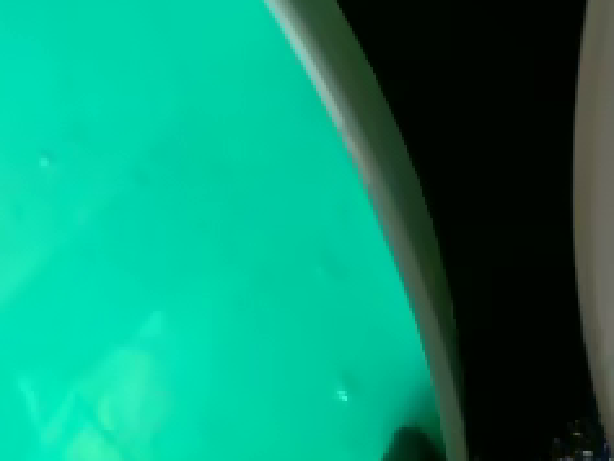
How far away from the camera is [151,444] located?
0.409 ft

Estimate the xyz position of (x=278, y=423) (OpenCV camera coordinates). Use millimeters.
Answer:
(-3, 24, 108)

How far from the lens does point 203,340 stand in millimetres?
109

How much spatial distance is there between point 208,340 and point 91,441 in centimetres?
3.4

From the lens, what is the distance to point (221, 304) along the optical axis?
4.13 inches

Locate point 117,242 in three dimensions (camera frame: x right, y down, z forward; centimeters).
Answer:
(-2.3, 0.1, 11.1)

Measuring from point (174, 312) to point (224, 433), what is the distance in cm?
1.8

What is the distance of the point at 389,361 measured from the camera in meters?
0.092

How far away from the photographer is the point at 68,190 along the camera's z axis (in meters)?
0.111

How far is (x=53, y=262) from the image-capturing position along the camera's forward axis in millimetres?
119

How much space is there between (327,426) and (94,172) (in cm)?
4.2

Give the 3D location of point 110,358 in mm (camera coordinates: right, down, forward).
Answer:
(-26, 17, 122)

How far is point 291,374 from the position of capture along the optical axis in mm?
102

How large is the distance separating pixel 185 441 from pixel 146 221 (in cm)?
3.3

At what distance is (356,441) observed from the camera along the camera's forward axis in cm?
10.1

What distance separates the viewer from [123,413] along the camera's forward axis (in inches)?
4.92
